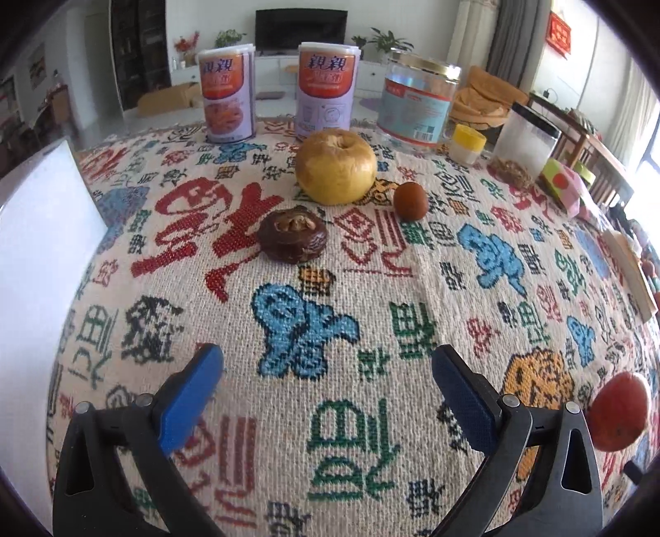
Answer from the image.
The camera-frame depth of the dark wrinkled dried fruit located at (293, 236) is 15.2cm.
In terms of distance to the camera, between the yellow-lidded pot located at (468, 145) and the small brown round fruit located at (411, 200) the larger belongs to the yellow-lidded pot.
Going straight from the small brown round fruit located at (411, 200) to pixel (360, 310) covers 9.6cm.
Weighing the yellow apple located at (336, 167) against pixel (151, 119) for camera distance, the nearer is the yellow apple located at (336, 167).
